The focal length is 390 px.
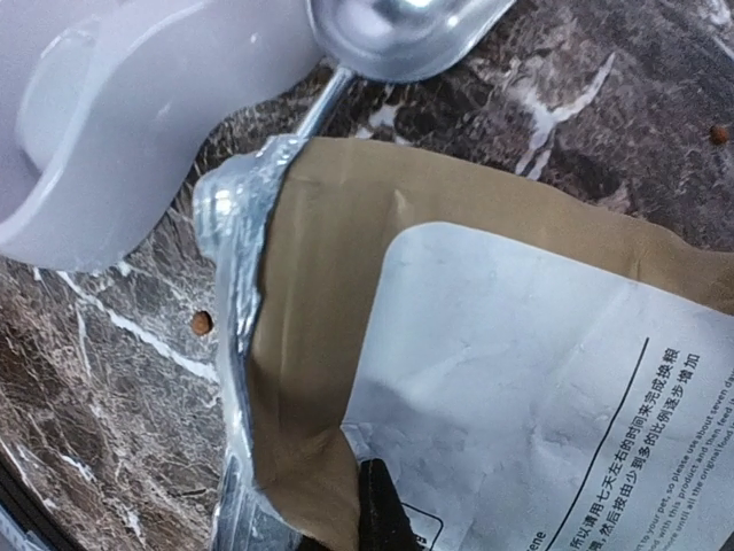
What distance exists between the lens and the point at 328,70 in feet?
0.437

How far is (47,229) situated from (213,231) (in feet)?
0.300

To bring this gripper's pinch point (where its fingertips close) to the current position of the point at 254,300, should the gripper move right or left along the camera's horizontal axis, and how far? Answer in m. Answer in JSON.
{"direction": "left", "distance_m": 0.020}

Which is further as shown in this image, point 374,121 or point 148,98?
point 374,121

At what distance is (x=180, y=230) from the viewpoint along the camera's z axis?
149 mm

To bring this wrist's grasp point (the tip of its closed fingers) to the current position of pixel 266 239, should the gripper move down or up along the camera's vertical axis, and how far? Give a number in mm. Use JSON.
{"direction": "up", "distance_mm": 59}

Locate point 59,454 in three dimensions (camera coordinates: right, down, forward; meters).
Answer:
(-0.185, 0.110, 0.179)

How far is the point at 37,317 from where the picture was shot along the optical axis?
16.9 cm

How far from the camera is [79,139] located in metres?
0.098

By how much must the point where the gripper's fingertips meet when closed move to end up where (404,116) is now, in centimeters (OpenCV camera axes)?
(1.7, -10.8, 3.7)

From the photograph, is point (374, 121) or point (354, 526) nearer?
point (354, 526)

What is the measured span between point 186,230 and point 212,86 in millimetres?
58

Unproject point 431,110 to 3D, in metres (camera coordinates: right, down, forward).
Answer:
(0.027, -0.058, 0.129)

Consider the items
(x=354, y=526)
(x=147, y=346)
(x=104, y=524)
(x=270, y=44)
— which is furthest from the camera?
(x=104, y=524)

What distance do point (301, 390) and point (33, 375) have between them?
0.680 feet

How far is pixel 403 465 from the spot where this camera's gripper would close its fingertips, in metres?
0.013

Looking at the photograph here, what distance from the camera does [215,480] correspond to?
0.159m

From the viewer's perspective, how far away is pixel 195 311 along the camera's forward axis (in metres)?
0.151

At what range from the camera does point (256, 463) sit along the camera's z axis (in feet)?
0.217

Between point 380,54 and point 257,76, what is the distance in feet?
0.145

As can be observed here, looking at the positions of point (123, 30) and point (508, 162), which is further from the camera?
point (508, 162)

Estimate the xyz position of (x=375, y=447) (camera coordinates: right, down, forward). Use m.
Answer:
(0.005, 0.044, 0.095)

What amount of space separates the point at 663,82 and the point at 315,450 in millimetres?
179

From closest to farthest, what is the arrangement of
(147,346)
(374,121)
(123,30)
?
(123,30) → (374,121) → (147,346)

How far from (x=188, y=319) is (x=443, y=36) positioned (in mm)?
143

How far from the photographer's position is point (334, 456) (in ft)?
0.269

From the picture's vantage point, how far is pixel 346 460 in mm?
84
